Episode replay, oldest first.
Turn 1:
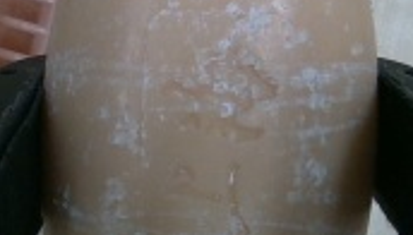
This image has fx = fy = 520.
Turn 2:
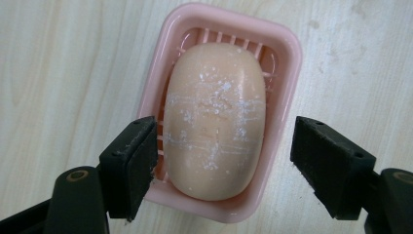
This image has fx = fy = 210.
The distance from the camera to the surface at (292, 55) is 12.3 cm.
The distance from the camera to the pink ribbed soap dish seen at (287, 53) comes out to 12.4 cm.
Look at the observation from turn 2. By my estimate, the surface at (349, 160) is 6.7 cm from the camera.
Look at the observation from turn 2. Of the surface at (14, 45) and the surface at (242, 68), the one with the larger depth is the surface at (14, 45).
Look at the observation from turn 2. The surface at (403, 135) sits 15.0 cm from the camera.
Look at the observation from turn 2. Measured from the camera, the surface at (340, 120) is 15.1 cm away.
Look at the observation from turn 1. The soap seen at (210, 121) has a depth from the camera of 7.5 cm.
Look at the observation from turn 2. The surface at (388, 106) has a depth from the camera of 14.9 cm.
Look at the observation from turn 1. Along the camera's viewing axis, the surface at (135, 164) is 7.6 cm out.
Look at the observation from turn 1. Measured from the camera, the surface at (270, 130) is 7.6 cm away.
